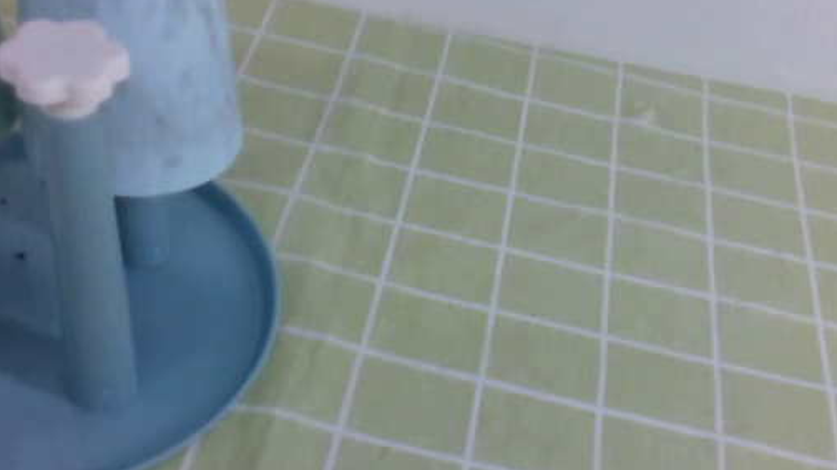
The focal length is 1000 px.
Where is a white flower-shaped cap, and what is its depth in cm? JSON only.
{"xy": [65, 65], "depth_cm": 25.6}
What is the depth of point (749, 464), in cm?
39.5
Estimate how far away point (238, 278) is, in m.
0.408
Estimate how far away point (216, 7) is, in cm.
32.8
